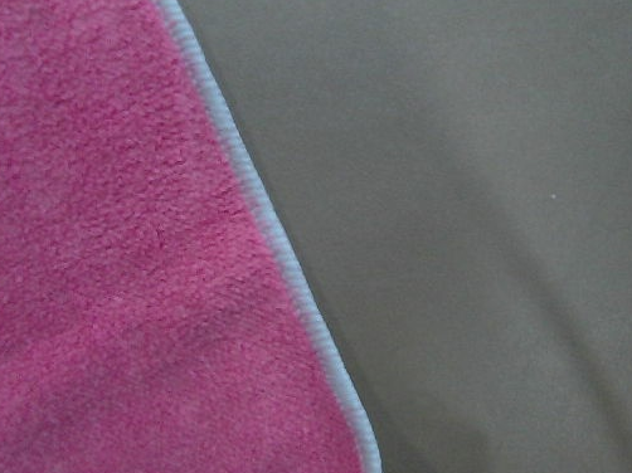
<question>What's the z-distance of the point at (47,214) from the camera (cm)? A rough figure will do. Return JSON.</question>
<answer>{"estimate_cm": 17}</answer>
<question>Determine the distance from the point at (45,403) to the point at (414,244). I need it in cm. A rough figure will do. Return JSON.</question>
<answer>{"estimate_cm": 12}</answer>
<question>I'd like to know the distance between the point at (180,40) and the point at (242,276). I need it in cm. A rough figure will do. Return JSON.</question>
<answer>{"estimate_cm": 7}</answer>
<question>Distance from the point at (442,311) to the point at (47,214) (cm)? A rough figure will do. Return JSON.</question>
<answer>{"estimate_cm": 12}</answer>
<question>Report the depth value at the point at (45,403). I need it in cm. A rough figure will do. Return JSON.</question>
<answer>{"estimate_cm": 17}</answer>
